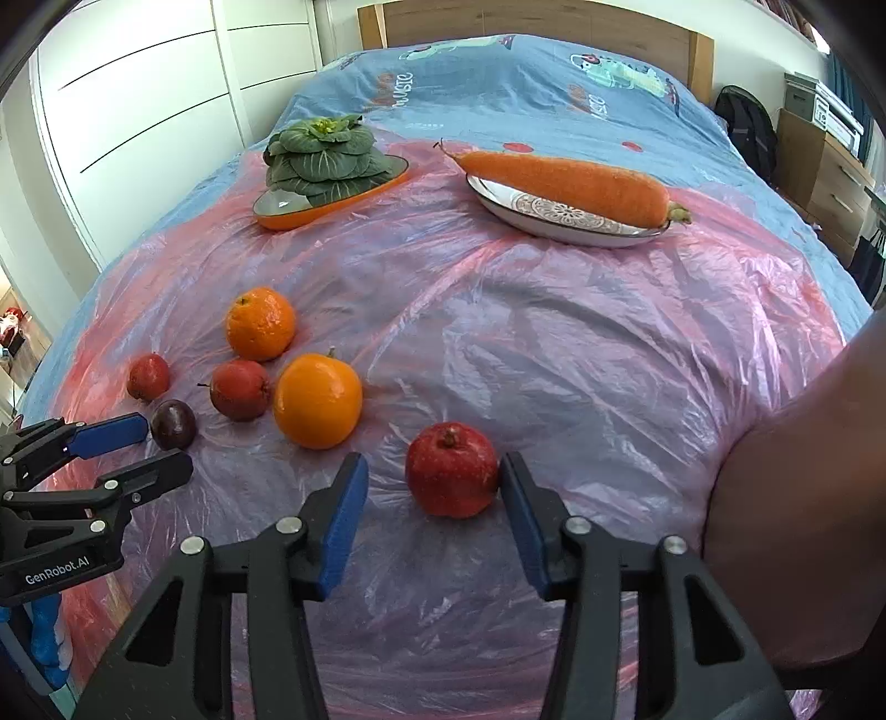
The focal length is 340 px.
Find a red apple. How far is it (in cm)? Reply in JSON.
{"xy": [450, 461], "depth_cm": 10.8}
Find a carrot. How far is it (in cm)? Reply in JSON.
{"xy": [635, 198], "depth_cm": 20.7}
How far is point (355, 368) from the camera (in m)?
0.160
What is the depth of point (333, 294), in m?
0.200
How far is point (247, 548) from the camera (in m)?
0.068
